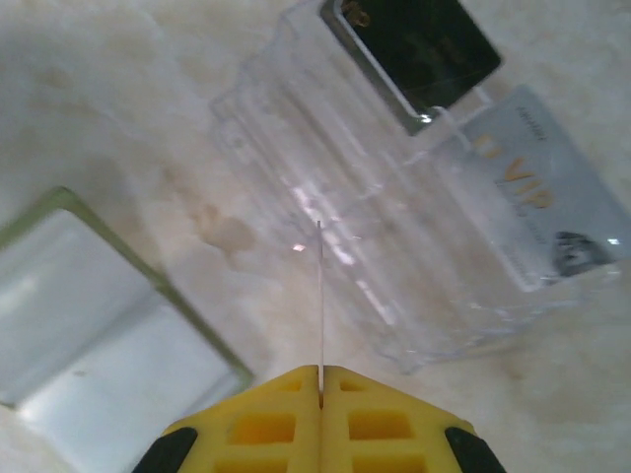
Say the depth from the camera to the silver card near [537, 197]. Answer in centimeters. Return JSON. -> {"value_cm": 17.9}
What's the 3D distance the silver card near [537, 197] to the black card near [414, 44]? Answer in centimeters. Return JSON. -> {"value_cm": 9.3}
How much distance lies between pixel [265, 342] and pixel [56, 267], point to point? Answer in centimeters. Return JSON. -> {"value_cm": 12.2}
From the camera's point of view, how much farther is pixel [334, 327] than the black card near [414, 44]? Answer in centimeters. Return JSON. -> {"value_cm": 6.7}
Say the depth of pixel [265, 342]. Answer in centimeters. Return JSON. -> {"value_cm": 24.3}
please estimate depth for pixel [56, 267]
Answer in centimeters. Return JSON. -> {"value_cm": 19.5}
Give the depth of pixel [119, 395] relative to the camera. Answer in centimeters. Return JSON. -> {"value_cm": 21.6}
